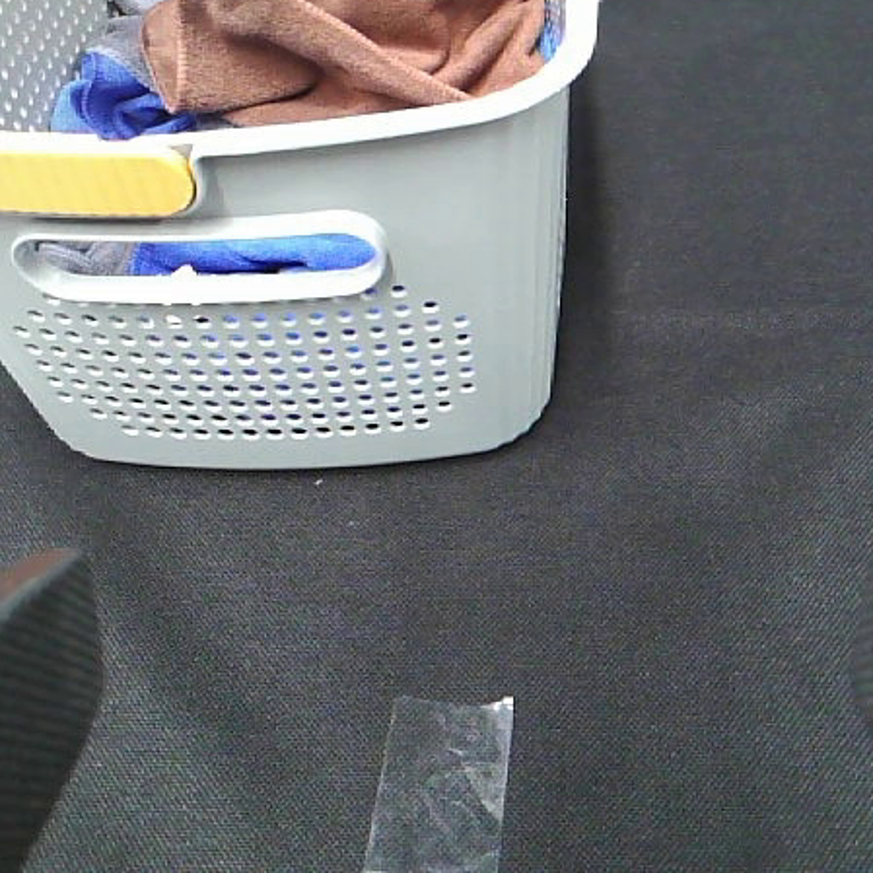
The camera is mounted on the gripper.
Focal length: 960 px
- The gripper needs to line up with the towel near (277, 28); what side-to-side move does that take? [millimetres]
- left by 86 mm
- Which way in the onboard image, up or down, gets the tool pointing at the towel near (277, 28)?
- up
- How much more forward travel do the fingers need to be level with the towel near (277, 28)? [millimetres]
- 361 mm
